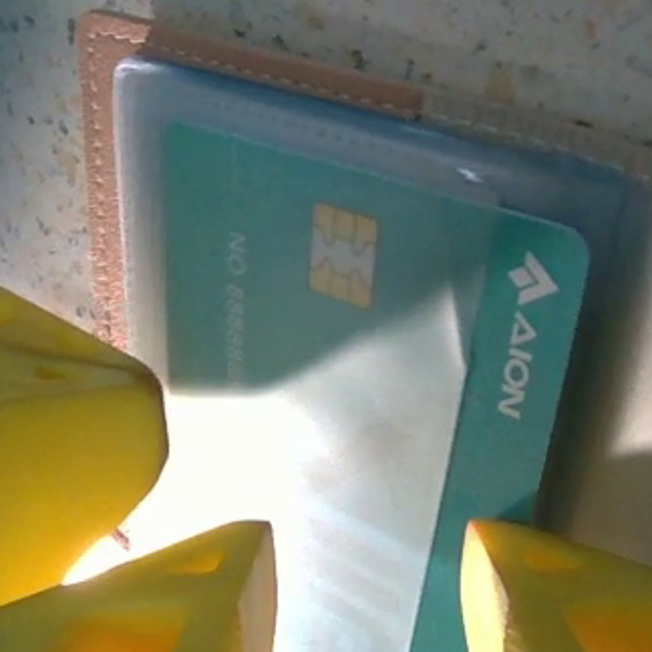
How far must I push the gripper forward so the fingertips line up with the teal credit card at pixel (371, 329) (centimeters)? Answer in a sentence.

In the gripper's forward direction, the gap from the tips to the teal credit card at pixel (371, 329) measures 1.0 cm.

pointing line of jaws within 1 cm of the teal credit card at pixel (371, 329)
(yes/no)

No.

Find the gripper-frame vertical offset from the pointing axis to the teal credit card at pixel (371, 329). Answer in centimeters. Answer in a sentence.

For the arm to point straight at the teal credit card at pixel (371, 329), its up/down shift in the gripper's own frame is 2.6 cm up.

